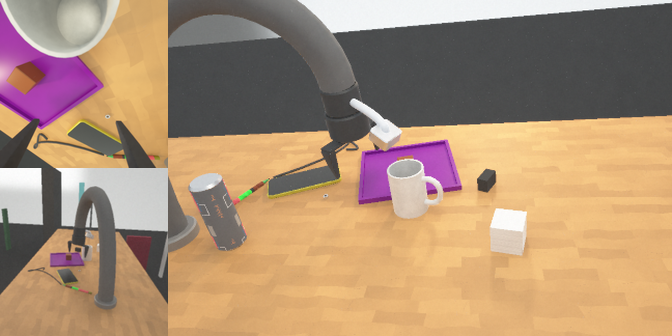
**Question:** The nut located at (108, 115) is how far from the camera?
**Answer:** 19.1 cm

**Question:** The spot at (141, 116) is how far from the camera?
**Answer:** 19.1 cm

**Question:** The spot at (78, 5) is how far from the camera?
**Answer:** 11.0 cm

